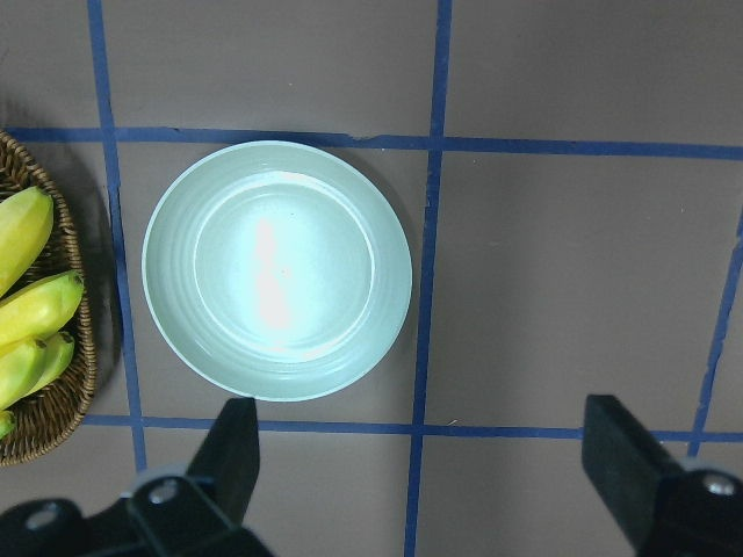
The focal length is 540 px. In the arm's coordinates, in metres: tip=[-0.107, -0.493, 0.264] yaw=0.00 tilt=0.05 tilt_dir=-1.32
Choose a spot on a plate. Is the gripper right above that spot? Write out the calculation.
Plate: at (276, 273)
Spot straight below the gripper: (399, 244)
Gap right in the picture ≈ -0.094 m
Gap up in the picture ≈ -0.024 m
Picture right, in the arm's axes = (cos(yaw), sin(yaw)) = (cos(0.00), sin(0.00)) = (1.000, 0.000)
Picture up, in the arm's axes = (-sin(yaw), cos(yaw)) = (0.000, 1.000)
Move = gap right × picture right + gap up × picture up = -0.094 × (1.000, 0.000) + (-0.024) × (0.000, 1.000) = (-0.094, -0.024) m
New position = tip + move = (-0.107, -0.493) + (-0.094, -0.024) = (-0.201, -0.517) m
Length of the move = √((-0.094)² + (-0.024)²) = 0.097 m
Lined up (within 0.02 m)? 0.097 ≥ 0.02, so no
